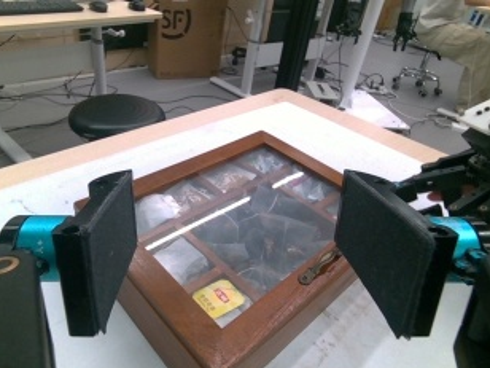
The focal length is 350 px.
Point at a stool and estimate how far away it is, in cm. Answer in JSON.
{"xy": [108, 115], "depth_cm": 108.9}
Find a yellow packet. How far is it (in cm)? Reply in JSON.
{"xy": [220, 298], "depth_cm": 25.1}
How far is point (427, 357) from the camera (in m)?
0.28
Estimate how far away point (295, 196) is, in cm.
36.2
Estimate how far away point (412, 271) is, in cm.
7.5
